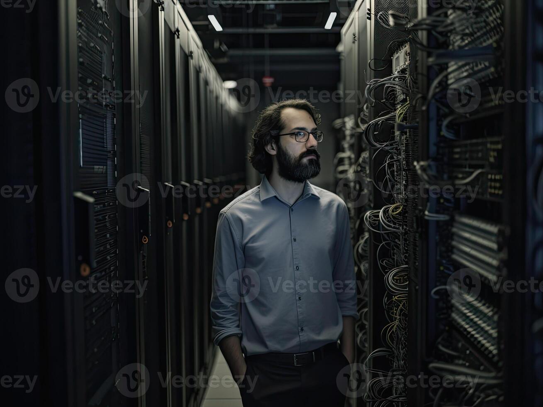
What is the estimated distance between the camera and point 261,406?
1.87m

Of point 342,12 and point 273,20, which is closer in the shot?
point 342,12

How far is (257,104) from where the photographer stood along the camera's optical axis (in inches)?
359

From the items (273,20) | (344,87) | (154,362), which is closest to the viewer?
(154,362)

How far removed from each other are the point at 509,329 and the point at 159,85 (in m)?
1.84

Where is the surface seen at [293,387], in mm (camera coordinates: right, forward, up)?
(82, 1896, -694)

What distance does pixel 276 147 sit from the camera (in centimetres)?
213

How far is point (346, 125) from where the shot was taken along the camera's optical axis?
12.0 ft

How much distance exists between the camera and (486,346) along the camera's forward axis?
4.12ft

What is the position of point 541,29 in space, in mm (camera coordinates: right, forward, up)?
(538, 1002, 347)

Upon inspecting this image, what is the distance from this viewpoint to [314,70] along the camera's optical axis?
812 cm

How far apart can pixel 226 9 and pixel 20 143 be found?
157 inches

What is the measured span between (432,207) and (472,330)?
344 millimetres

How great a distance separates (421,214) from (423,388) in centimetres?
49

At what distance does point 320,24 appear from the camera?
16.3 ft

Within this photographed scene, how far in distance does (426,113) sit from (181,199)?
1683 millimetres

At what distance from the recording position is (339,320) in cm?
206

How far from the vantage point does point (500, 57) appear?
1.13 meters

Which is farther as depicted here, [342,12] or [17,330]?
[342,12]

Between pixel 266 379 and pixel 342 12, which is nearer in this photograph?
pixel 266 379

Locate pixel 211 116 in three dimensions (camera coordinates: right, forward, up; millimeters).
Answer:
(-551, 4598, 792)

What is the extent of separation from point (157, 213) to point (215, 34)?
2637mm

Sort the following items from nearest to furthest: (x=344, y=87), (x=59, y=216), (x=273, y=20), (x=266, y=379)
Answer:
(x=59, y=216)
(x=266, y=379)
(x=344, y=87)
(x=273, y=20)
